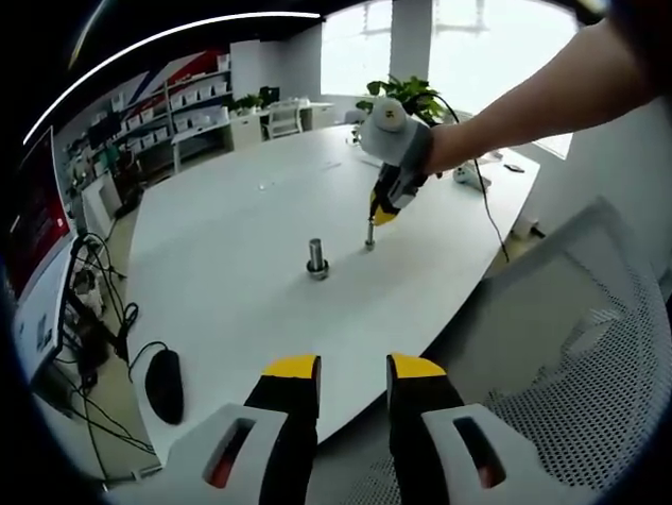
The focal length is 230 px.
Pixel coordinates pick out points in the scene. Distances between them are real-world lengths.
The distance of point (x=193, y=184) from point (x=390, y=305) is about 31.7 in.
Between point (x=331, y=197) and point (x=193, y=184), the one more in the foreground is point (x=331, y=197).
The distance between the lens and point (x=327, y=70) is 122.5 in.
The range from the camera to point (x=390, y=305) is 12.5 in.
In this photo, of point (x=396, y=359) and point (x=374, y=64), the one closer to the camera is point (x=396, y=359).
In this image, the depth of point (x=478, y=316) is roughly 11.4 in.
